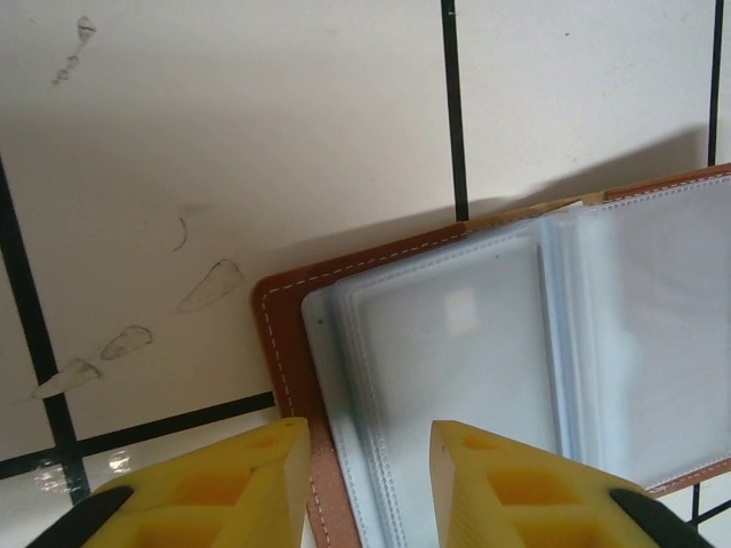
Input: Which sits in front relative to the camera, the spot at pixel (635, 499) or the spot at pixel (121, 395)?
Output: spot at pixel (635, 499)
Input: how about the spot at pixel (127, 501), is it farther than 1 in from the camera
Output: Yes.
Input: Depth reading at the spot at pixel (177, 80) (inches)? Number only.
Output: 3.6
Input: Tell me the distance between the camera and the spot at pixel (402, 468). Give it in inches. Number only.
Output: 4.3
Input: Could you check which is nearer to the camera, the spot at pixel (603, 333) or the spot at pixel (99, 508)?
Output: spot at pixel (99, 508)
Input: Judging from the image, how far is the spot at pixel (127, 501) from the spot at pixel (603, 333) (inches)? Number only.
Output: 4.9
